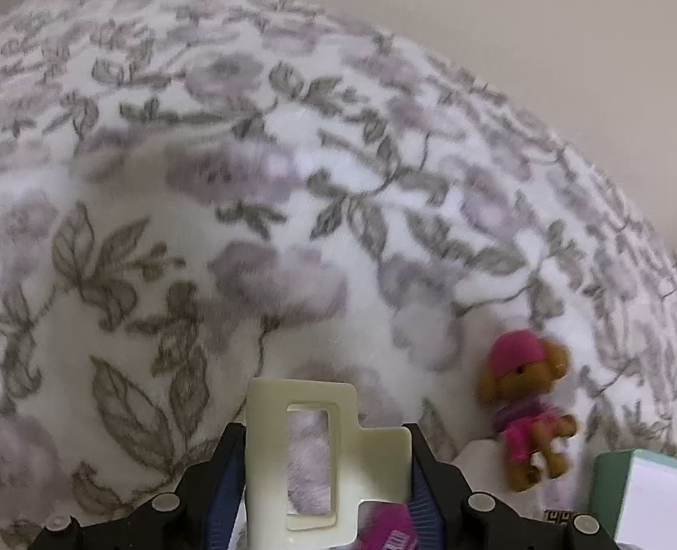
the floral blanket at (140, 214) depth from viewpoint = 17.4 centimeters
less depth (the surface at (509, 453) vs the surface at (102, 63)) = the surface at (509, 453)
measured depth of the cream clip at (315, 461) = 14.3 centimeters
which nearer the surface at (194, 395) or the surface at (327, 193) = the surface at (194, 395)
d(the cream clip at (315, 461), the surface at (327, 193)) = 14.2 centimeters
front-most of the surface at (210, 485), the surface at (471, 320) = the surface at (210, 485)
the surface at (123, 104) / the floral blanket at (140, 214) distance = 10.9 centimeters
